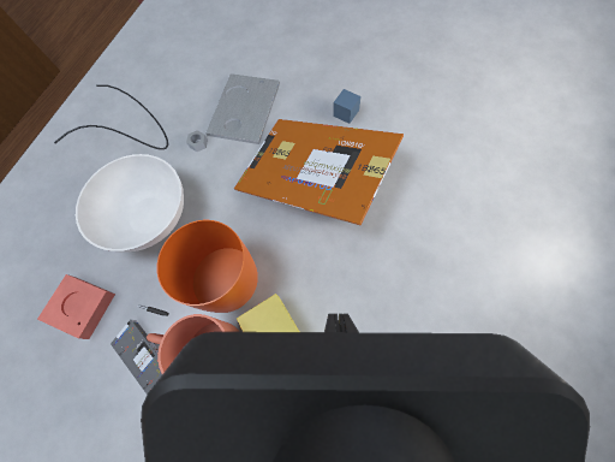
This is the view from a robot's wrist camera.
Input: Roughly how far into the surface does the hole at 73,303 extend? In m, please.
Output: 0.005m.
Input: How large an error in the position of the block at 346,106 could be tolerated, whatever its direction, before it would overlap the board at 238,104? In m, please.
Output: 0.123m.
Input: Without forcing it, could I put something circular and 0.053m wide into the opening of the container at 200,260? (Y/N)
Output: Y.
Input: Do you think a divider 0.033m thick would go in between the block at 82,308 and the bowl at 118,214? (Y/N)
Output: Y.
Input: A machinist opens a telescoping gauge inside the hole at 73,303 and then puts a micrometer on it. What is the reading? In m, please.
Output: 0.037m.
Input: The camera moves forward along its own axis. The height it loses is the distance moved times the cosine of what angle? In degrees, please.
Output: 21 deg.
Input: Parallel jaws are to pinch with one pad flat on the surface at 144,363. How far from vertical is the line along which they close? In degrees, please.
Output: 18 deg.
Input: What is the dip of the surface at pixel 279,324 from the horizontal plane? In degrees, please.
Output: 0 deg.
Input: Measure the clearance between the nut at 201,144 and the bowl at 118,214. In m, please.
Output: 0.073m.
